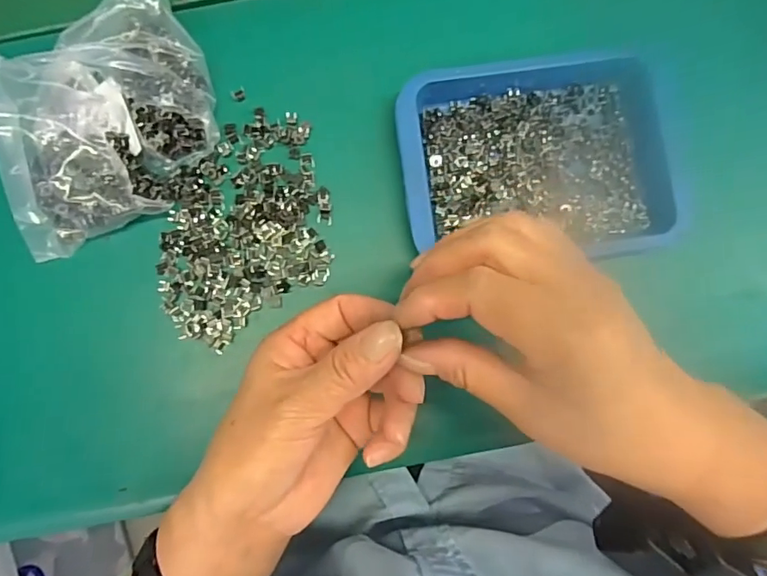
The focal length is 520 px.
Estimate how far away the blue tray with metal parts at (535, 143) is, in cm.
30.7
